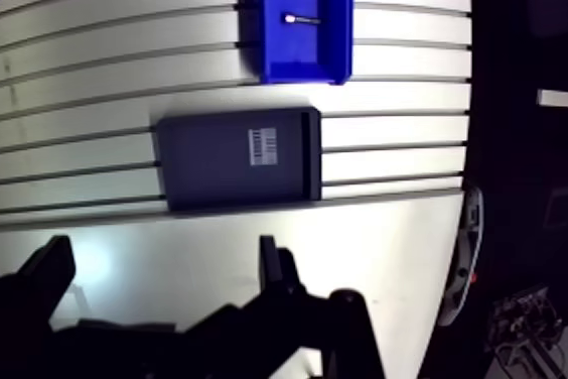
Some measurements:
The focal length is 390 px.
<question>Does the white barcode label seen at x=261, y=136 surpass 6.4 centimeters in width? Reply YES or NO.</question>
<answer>NO</answer>
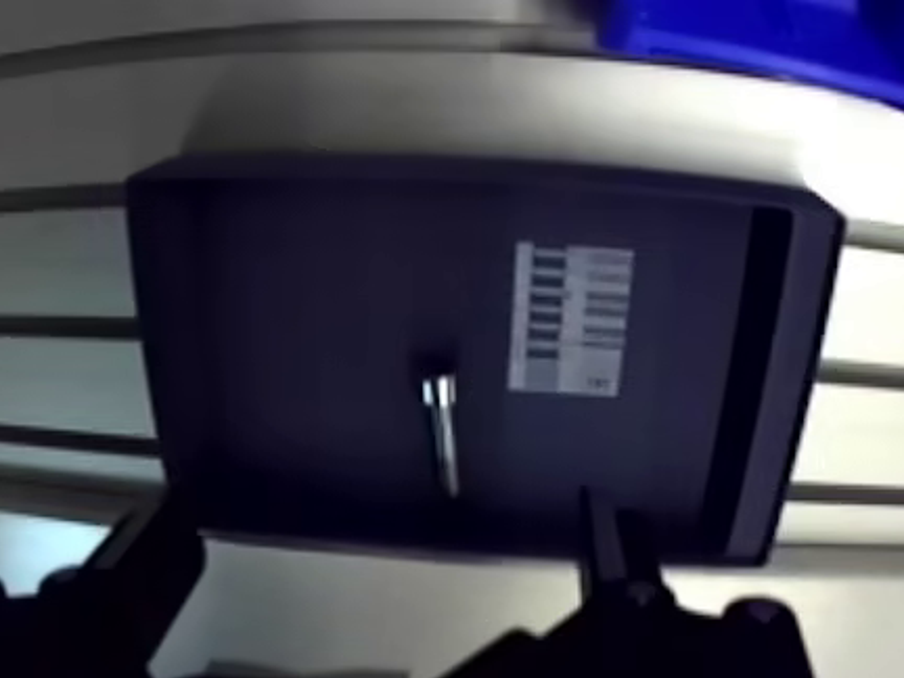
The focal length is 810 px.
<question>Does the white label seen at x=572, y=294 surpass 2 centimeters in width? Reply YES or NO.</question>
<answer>YES</answer>
